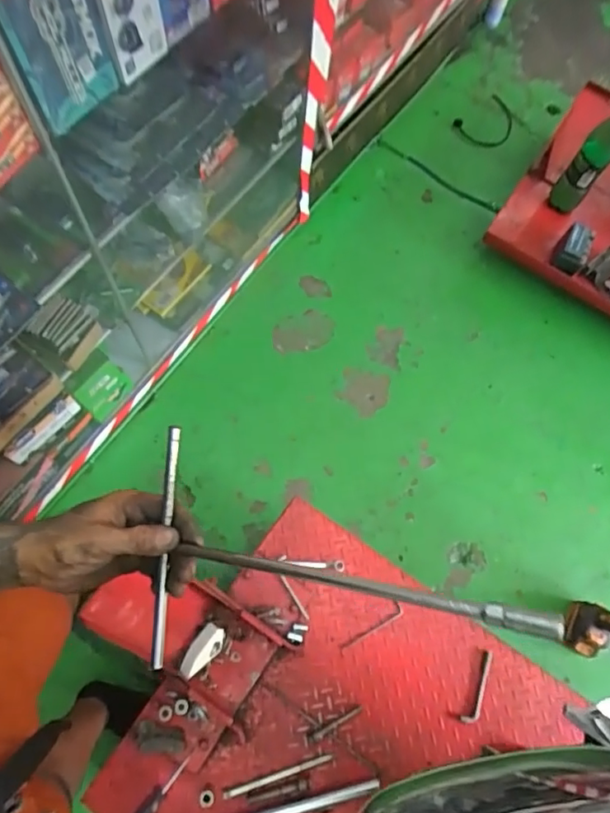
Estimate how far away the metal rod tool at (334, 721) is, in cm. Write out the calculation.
Edge pixels: (308, 739), (361, 709)
Physical size across the line of sight ≈ 12.2 cm
Size in the image = √((361 - 308)² + (739 - 709)²) = 61 px
Focal length ≈ 540 px
Depth = focal length · physical size / size in the image = 540 · 12.2 / 61 = 108.0 cm
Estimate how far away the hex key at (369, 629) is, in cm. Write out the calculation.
Edge pixels: (342, 651), (400, 604)
Physical size across the line of sight ≈ 15.9 cm
Size in the image = √((400 - 342)² + (651 - 604)²) = 75 px
Depth = focal length · physical size / size in the image = 540 · 15.9 / 75 = 114.5 cm
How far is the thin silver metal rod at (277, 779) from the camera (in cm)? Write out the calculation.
Edge pixels: (222, 796), (332, 757)
Physical size across the line of sight ≈ 22.4 cm
Size in the image = √((332 - 222)² + (796 - 757)²) = 117 px
Depth = focal length · physical size / size in the image = 540 · 22.4 / 117 = 103.4 cm
